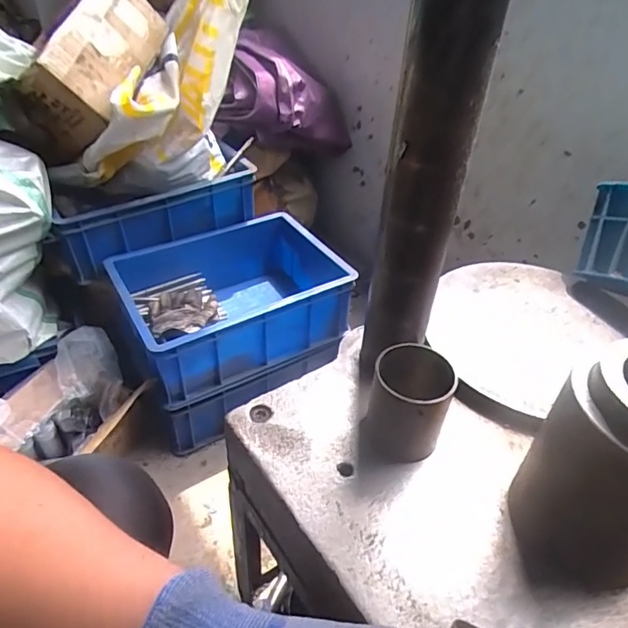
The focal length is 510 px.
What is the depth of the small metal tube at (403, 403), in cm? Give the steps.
Edge pixels: (423, 345), (394, 463)
Physical size: about 11.2 cm
Size in the image = sqrt((423 - 394)^2 + (463 - 345)^2) = 122 px
Depth = focal length * physical size / size in the image = 510 * 11.2 / 122 = 46.8 cm
